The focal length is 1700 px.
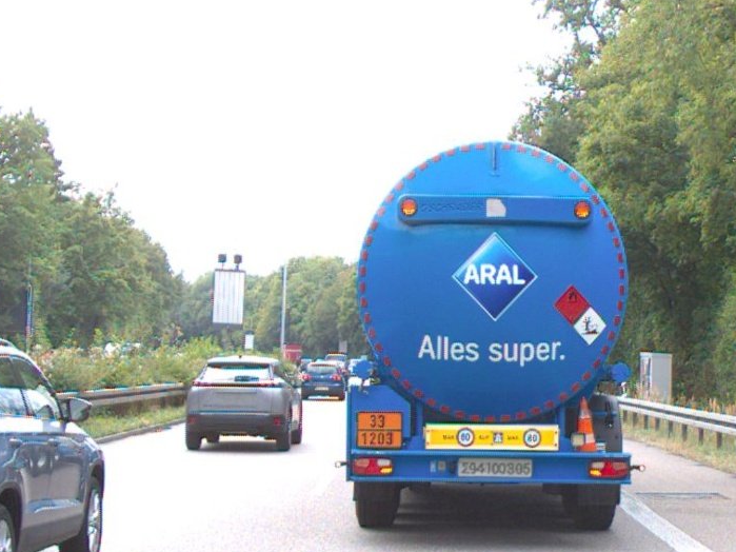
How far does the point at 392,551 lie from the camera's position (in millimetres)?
14216

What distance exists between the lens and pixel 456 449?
13.7m

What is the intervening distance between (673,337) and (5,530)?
46.9 m

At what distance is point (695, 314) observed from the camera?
174 ft

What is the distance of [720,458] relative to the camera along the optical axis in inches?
1109

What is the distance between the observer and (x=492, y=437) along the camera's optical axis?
539 inches

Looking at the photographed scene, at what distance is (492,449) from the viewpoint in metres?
13.7

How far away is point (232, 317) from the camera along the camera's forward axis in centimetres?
7033

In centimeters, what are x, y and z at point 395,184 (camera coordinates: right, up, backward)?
(23, 72, -1420)

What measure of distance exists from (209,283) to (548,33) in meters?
21.0

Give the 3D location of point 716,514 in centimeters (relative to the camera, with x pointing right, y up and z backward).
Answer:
(370, -241, -1779)

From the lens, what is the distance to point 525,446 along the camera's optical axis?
16172 mm

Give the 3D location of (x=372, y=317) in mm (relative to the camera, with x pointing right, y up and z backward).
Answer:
(40, -326, -14043)

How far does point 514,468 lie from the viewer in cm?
1370
